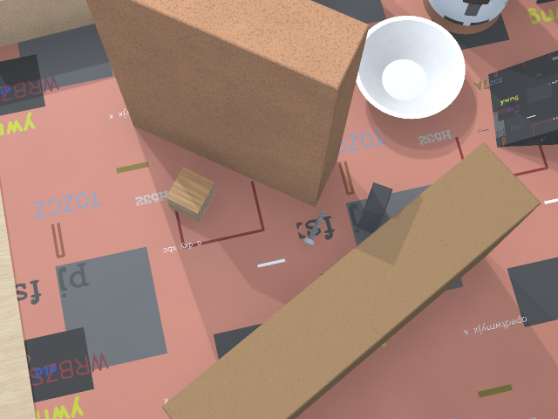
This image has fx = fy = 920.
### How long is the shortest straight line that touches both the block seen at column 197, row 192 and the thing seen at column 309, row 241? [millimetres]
77

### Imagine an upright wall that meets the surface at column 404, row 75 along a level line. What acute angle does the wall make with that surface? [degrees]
90

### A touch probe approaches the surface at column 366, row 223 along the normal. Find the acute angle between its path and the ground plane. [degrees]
0

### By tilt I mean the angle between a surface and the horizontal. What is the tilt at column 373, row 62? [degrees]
49

